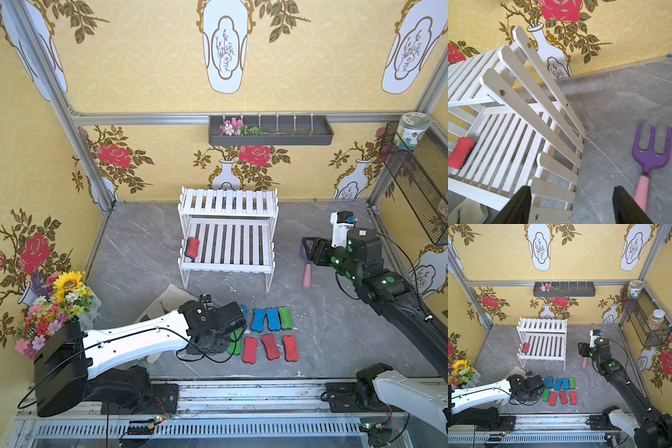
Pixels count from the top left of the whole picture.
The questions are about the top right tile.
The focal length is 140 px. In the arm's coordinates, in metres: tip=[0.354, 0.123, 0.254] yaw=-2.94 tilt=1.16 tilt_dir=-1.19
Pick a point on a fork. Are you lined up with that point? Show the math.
Fork: pixel (650, 152)
Spot straight below the gripper: (616, 218)
Error right in the image ≈ 0.096 m
Error up in the image ≈ 0.110 m
Image right, in the arm's axes = (cos(yaw), sin(yaw)) = (cos(-2.94), sin(-2.94)) = (-0.980, -0.200)
Image up, in the arm's axes = (-sin(yaw), cos(yaw)) = (0.200, -0.980)
Move = error right × image right + error up × image up = 0.096 × (-0.980, -0.200) + 0.110 × (0.200, -0.980) = (-0.072, -0.127) m
Target = tip + move = (0.354, 0.123) + (-0.072, -0.127) = (0.282, -0.004) m
Distance to move = √((-0.072)² + (-0.127)²) = 0.146 m
Lined up (within 0.02 m)? 0.146 ≥ 0.02, so no
